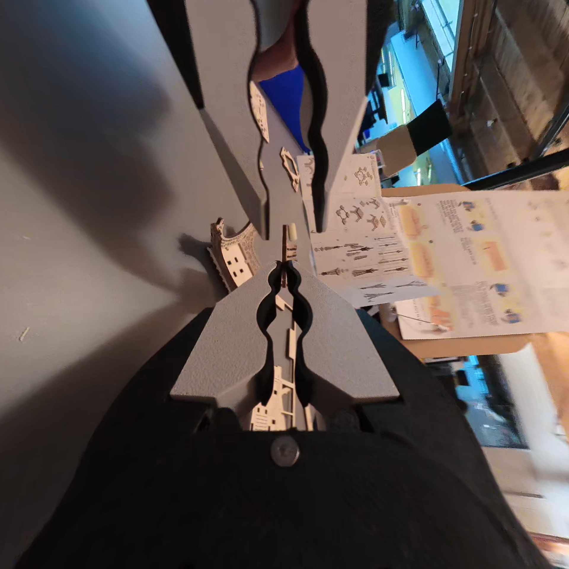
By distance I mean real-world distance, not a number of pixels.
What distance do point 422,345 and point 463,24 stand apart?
287.20 inches

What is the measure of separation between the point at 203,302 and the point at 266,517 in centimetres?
14.7

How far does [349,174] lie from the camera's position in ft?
1.529

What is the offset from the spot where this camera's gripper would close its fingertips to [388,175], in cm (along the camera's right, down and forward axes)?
(79.1, -81.5, 166.5)

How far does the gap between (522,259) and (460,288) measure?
5.48 inches

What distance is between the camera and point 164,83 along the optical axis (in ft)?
0.635

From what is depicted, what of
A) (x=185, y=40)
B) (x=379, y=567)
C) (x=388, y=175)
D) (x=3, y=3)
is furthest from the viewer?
(x=388, y=175)

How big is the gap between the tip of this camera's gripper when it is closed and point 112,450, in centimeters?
11.8

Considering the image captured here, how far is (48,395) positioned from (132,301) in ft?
0.167

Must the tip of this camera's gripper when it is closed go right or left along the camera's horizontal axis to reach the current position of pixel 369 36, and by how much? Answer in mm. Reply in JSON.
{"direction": "right", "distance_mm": 35}

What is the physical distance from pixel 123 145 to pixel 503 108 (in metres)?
7.179

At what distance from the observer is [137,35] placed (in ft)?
0.592

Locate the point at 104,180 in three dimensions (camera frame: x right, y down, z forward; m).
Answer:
(-0.100, -0.058, 0.133)

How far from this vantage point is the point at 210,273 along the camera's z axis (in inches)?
7.42

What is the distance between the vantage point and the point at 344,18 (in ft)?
0.314

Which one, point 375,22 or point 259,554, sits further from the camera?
point 375,22

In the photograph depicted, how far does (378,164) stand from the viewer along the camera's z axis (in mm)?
1865

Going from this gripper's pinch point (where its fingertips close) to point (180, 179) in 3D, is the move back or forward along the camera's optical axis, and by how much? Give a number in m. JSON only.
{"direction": "forward", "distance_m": 0.031}

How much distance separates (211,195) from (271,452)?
8.21 inches

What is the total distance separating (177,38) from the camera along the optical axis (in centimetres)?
8.8

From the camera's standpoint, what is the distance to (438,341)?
0.389m

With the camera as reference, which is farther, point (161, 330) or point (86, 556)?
point (161, 330)

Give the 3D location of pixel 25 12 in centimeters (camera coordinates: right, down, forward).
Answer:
(-12.8, -13.5, 11.9)

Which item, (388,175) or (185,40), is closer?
(185,40)

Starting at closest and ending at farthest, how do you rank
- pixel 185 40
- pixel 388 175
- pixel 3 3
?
1. pixel 185 40
2. pixel 3 3
3. pixel 388 175

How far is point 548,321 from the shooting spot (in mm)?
393

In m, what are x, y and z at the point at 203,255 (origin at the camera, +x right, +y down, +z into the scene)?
(-0.063, -0.023, 0.185)
